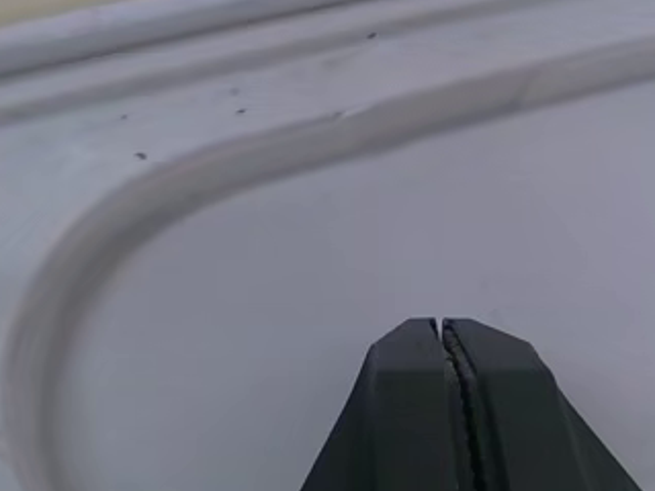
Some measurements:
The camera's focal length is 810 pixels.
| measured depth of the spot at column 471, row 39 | 0.123 metres. |
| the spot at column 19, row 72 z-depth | 0.112 metres. |
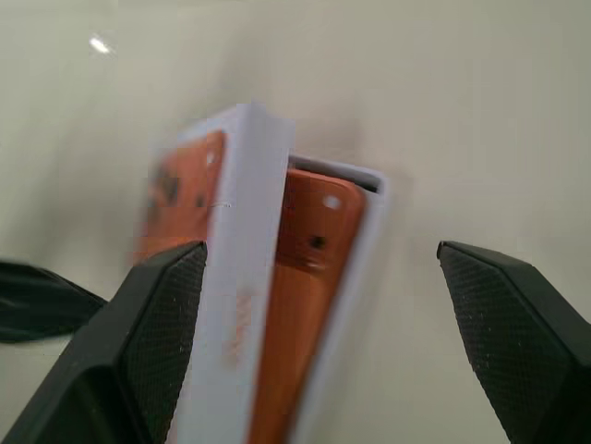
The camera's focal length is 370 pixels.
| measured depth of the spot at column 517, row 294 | 0.068 metres. |
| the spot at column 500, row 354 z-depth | 0.072 metres. |
